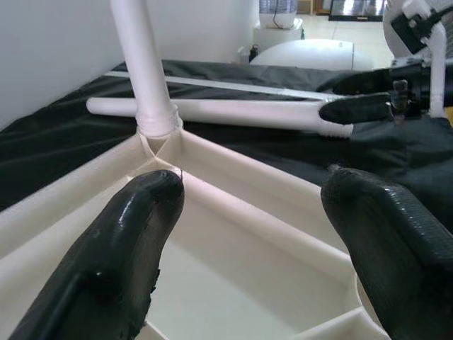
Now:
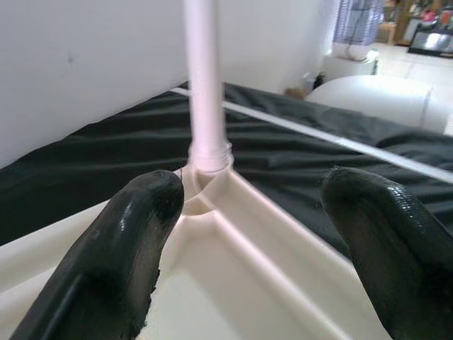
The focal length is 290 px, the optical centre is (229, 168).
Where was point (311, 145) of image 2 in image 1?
[256, 99]
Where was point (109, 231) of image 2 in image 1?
on the gripper
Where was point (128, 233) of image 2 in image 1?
on the gripper
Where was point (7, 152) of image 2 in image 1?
out of view
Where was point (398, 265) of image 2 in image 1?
on the gripper
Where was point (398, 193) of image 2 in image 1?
on the gripper
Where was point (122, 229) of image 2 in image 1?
on the gripper
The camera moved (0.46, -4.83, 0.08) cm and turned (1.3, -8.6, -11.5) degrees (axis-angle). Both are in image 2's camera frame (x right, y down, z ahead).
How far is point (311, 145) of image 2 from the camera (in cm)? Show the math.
In image 1: (256, 99)
Lens distortion: small
Corrected for the turn = (256, 99) rotated by (-1.3, 8.6, 11.5) degrees = (313, 115)
Parallax in y = 115 − 145 = -30 px
Pixels from centre = 115 − 168 = -53 px
Depth = (focal length × move down − pixels from centre × move ahead) ÷ parallax = (290 × (-4.83) − (-53) × 0.08) ÷ (-30) = (-1400.7 − (-4.24)) ÷ (-30) = -1396.46 ÷ (-30) = 46.5 cm
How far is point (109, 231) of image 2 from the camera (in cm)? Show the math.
In image 1: it moves with the camera, so can't triangulate
Depth ≈ 6.2 cm
